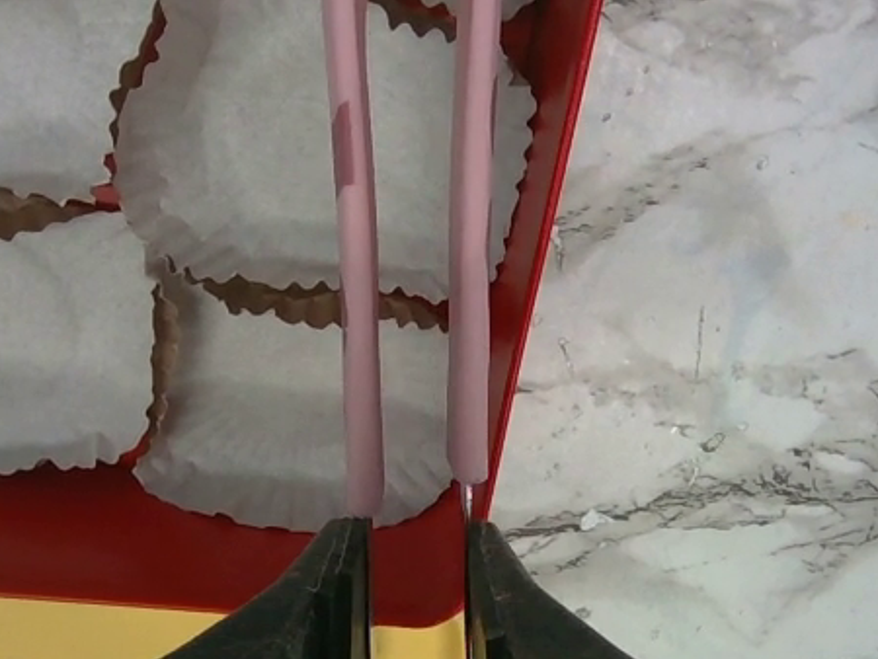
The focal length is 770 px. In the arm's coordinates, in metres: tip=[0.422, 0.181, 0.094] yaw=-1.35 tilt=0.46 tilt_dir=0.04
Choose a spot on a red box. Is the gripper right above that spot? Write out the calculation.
Red box: pixel (57, 535)
Going straight down, the gripper lands at: (405, 409)
Offset right in the picture ≈ -0.084 m
Offset up in the picture ≈ -0.014 m
Picture right, in the arm's axes = (cos(yaw), sin(yaw)) = (cos(-1.35), sin(-1.35)) = (0.219, -0.976)
Picture up, in the arm's axes = (-sin(yaw), cos(yaw)) = (0.976, 0.219)
Move = offset right × picture right + offset up × picture up = -0.084 × (0.219, -0.976) + (-0.014) × (0.976, 0.219) = (-0.032, 0.079) m
Goal = tip + move = (0.422, 0.181) + (-0.032, 0.079) = (0.390, 0.260) m
Distance to move = √((-0.032)² + 0.079²) = 0.085 m
Lined up (within 0.02 m)? 0.085 ≥ 0.02, so no
